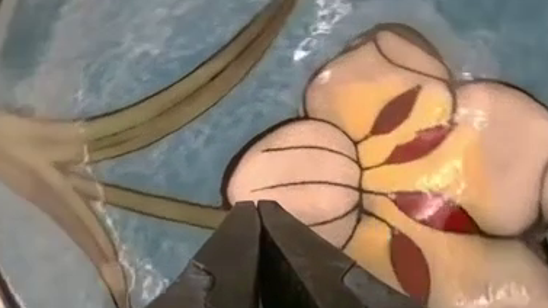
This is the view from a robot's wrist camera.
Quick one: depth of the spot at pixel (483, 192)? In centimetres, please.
12
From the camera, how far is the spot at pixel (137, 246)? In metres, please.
0.12
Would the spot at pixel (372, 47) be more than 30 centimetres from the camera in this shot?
no
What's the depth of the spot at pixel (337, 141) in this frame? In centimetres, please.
12
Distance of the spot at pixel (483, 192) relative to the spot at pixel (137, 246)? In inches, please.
3
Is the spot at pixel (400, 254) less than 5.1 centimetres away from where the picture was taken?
no
